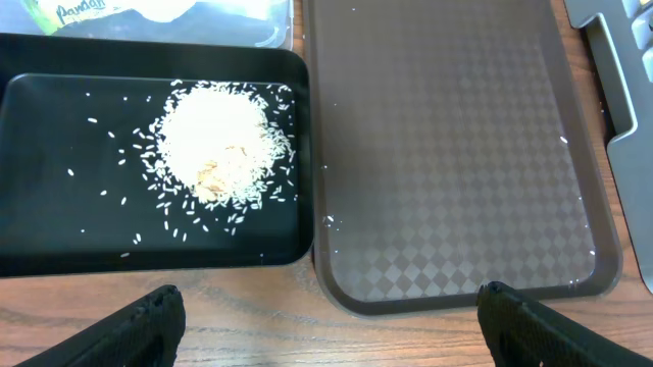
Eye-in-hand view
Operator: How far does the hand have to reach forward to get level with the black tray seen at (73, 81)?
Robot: 23.5 cm.
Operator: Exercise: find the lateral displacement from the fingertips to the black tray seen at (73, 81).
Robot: 23.0 cm to the left.
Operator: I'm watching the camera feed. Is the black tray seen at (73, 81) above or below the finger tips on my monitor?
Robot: Above.
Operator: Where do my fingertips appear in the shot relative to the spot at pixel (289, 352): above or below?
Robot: Above.
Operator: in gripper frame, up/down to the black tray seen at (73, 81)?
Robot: 2.6 cm up.
